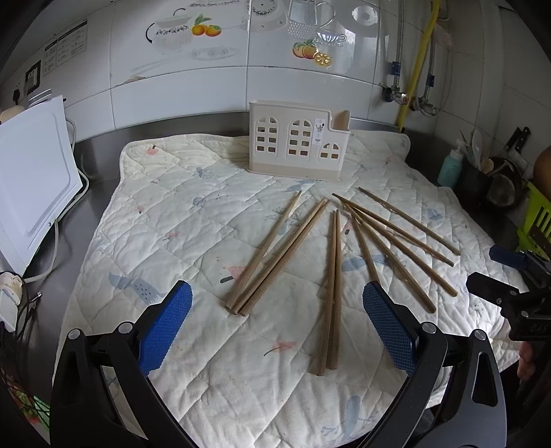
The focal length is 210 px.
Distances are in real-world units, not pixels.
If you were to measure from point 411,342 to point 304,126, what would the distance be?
0.37 m

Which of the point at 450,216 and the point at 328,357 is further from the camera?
the point at 450,216

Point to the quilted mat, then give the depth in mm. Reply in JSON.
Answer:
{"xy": [179, 221], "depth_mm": 287}

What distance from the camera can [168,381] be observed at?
0.12 m

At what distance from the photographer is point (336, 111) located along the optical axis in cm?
38.3

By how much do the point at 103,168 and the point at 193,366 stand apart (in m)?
0.52

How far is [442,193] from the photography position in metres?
0.41

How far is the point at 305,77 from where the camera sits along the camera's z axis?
0.41 metres

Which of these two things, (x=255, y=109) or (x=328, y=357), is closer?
(x=328, y=357)

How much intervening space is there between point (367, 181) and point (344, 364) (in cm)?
38.4

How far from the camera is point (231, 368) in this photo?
0.473 ft

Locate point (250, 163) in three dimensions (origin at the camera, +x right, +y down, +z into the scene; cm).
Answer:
(-5.6, -12.1, 41.6)

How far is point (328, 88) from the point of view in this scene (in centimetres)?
43.5

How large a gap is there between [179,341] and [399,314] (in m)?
0.18

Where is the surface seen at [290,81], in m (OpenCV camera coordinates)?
(0.030, -0.325, 0.410)

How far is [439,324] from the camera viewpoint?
17.0 cm

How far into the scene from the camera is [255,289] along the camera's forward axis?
0.680 ft

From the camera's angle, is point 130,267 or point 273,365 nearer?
point 273,365
